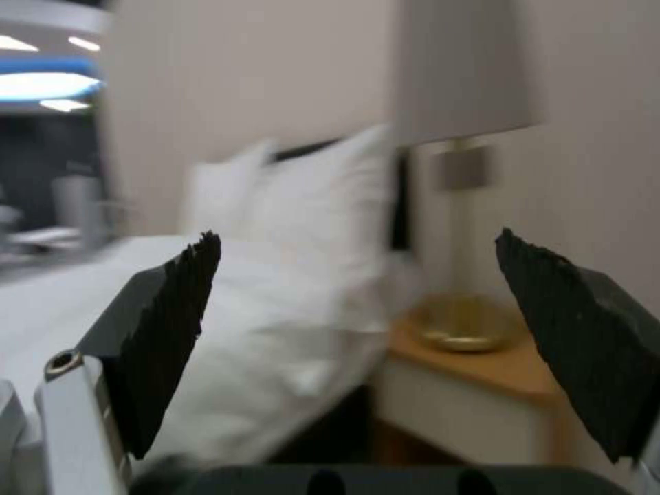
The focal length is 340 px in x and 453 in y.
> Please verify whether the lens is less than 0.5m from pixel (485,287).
no
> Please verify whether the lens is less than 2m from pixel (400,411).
yes
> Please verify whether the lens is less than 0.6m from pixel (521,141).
no
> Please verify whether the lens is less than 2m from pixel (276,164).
yes
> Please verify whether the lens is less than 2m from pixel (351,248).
yes
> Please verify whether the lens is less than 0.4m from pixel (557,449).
no
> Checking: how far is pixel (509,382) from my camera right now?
0.624m
